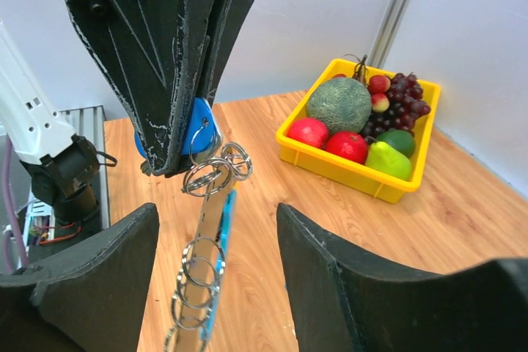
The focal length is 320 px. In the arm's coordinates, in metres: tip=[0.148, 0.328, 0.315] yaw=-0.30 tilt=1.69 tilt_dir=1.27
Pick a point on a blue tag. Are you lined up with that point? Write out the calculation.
Blue tag: at (201, 111)
Where the gripper would land if it went straight down: (207, 212)
Error right in the image ≈ -0.002 m
Error up in the image ≈ 0.010 m
Image right, in the arm's axes = (cos(yaw), sin(yaw)) = (cos(-0.30), sin(-0.30)) = (0.955, -0.296)
Image up, in the arm's axes = (-sin(yaw), cos(yaw)) = (0.296, 0.955)
Move = error right × image right + error up × image up = -0.002 × (0.955, -0.296) + 0.010 × (0.296, 0.955) = (0.001, 0.010) m
Goal = tip + move = (0.148, 0.328) + (0.001, 0.010) = (0.149, 0.338) m
Length of the move = √(0.001² + 0.010²) = 0.010 m
Lined up (within 0.02 m)? 0.010 < 0.02, so yes
